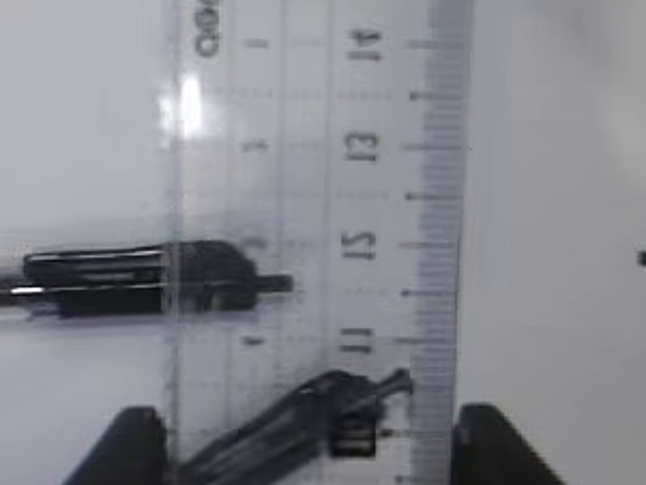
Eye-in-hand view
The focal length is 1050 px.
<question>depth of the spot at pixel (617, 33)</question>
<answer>About 0.264 m.</answer>
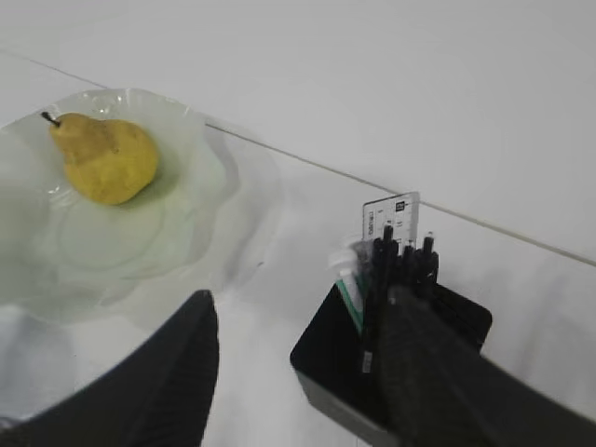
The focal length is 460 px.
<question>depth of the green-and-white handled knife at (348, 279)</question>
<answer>About 0.217 m.</answer>
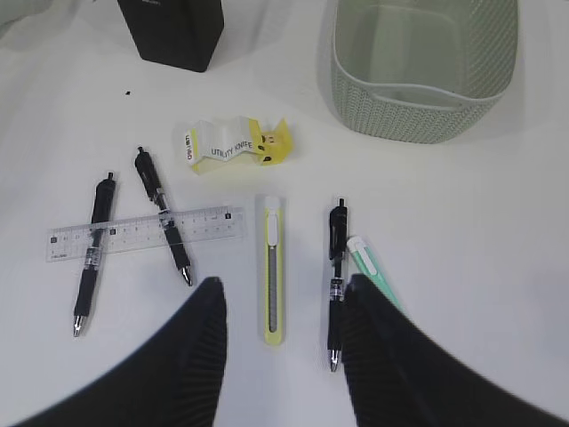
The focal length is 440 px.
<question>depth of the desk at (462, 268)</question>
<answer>About 0.378 m.</answer>
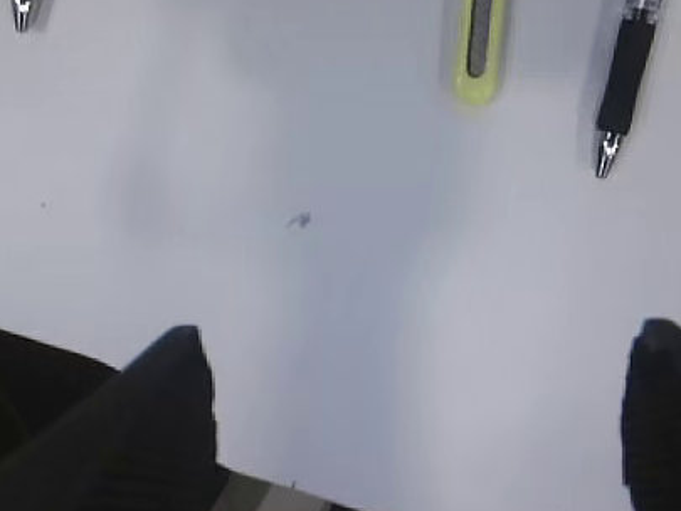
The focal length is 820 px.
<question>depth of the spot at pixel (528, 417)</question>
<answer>About 0.302 m.</answer>
